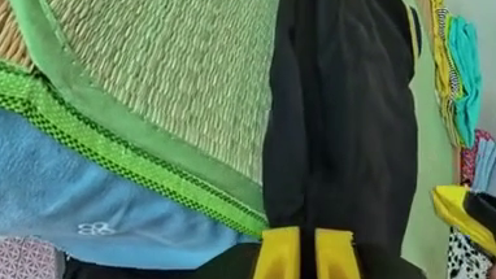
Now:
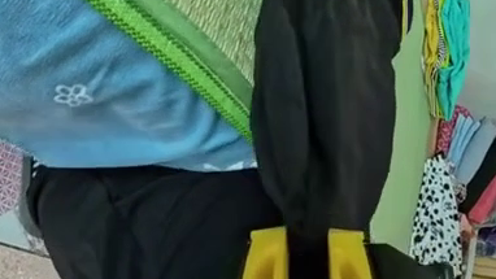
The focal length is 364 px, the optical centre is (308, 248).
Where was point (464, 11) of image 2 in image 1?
[470, 37]
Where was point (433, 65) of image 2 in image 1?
[447, 98]
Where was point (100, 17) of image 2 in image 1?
[109, 172]
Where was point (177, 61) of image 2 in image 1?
[193, 197]
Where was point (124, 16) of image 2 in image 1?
[132, 167]
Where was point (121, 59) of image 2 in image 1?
[137, 199]
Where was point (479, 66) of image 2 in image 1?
[494, 89]
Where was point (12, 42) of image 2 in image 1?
[26, 198]
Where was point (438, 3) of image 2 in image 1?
[444, 34]
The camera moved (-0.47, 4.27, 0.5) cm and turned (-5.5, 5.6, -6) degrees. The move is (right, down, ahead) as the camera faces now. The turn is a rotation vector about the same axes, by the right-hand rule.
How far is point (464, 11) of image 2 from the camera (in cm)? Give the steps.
Same point in image 1: (470, 37)
Lens distortion: too large to triangulate
Depth: about 85.5 cm
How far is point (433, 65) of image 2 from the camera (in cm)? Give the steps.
Same point in image 1: (447, 98)
Lens distortion: too large to triangulate
Depth: about 84.7 cm
